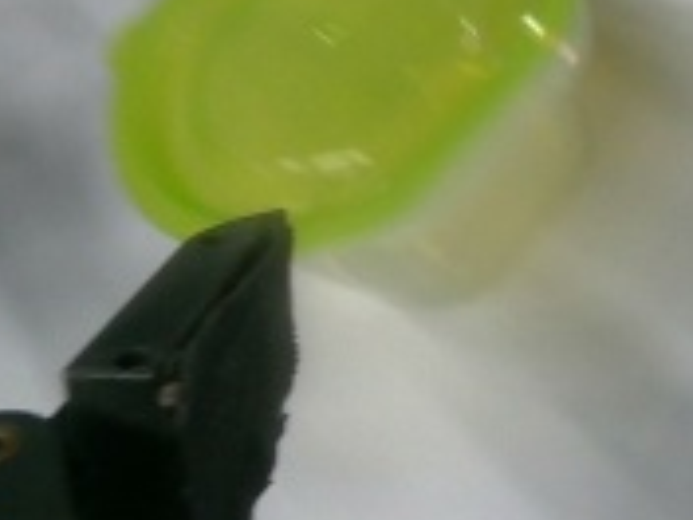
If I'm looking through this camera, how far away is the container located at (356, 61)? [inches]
6.9 inches
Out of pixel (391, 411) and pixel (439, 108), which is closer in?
Pixel (439, 108)
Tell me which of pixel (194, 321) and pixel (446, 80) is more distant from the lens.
Pixel (446, 80)
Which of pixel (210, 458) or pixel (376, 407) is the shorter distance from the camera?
Pixel (210, 458)
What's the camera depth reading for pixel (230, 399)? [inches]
3.1 inches
